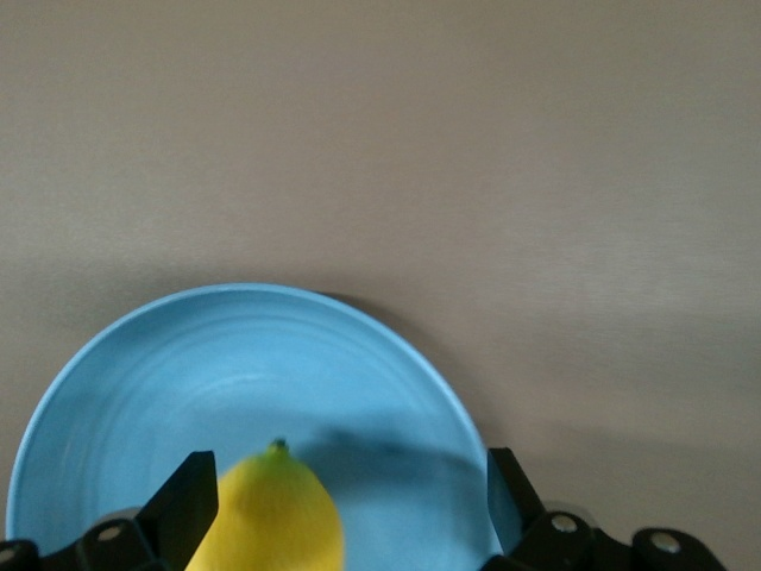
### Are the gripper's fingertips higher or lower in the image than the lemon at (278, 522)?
Higher

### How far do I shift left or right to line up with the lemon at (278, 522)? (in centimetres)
Left by 2.6cm

